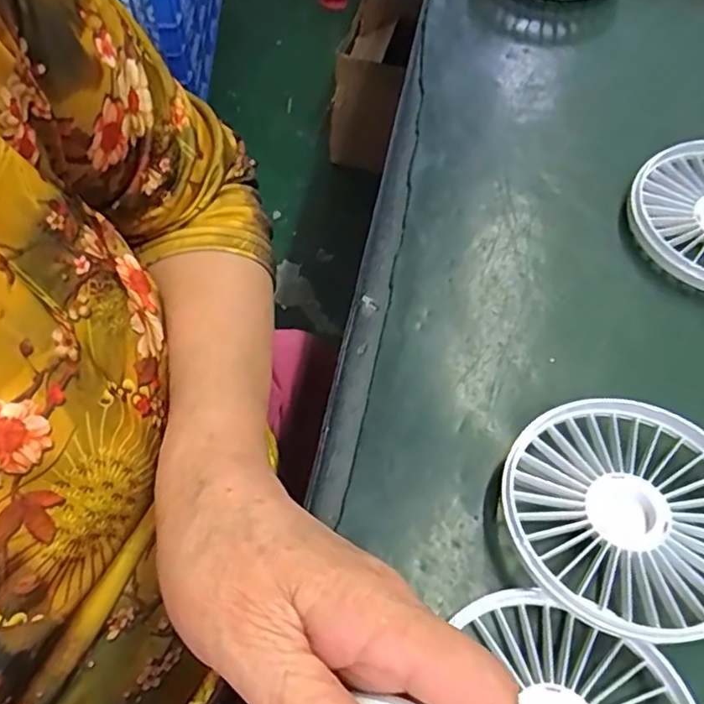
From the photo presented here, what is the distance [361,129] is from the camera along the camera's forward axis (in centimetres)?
118.0

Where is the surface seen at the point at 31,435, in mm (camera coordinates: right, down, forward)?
(-99, 26, 180)

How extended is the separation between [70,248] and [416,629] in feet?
0.511

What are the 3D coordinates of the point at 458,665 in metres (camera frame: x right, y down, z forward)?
(0.028, 0.083, 0.160)

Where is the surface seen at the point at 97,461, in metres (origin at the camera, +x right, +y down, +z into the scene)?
(-0.087, 0.038, 0.201)

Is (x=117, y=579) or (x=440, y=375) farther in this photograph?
(x=440, y=375)

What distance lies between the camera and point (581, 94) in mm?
373

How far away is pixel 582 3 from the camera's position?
1.301 ft

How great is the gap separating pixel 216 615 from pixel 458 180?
0.250 metres

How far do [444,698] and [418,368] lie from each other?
0.469 ft

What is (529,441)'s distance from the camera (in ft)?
0.813

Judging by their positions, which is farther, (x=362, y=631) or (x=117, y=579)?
(x=117, y=579)

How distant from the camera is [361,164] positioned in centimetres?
124.1

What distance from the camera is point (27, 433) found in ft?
0.586

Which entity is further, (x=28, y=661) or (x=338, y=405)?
(x=338, y=405)

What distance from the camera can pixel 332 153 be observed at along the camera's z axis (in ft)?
4.198

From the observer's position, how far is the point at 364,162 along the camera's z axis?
1236 millimetres

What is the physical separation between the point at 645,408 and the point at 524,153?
161 millimetres

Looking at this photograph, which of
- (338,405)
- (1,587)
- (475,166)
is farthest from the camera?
(475,166)

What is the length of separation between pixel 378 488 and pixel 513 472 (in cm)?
5.3

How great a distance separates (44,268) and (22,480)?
0.219 feet

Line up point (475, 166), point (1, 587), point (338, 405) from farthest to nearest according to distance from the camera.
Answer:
point (475, 166), point (338, 405), point (1, 587)

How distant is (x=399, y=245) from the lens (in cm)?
30.7
